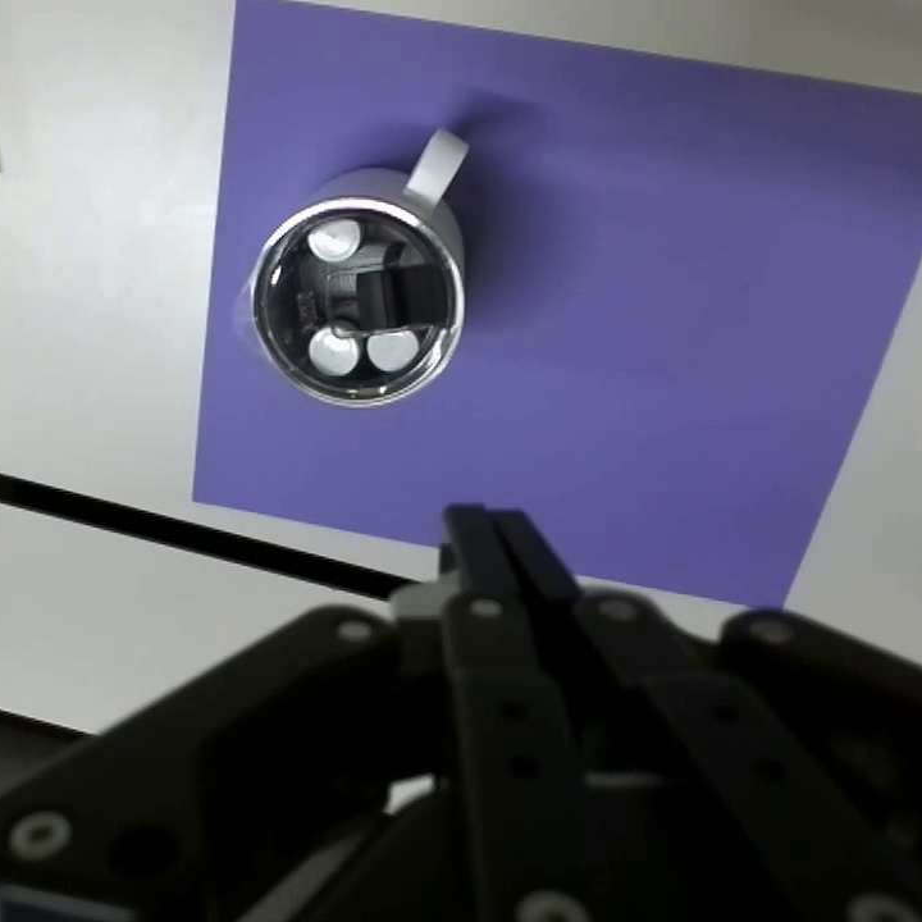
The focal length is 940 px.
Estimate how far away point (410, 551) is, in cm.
53.2
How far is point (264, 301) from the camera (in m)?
0.378
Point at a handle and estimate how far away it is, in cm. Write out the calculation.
Position in the image: (447, 149)
Edge pixels: (418, 202), (454, 135)
Apparent span = sqrt((454 - 418)^2 + (202 - 135)^2) = 76 px
Physical span ≈ 2.8 cm
Distance from the camera = focal length * physical span / apparent span = 940 * 2.8 / 76 = 34.6 cm
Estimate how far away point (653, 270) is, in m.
0.448
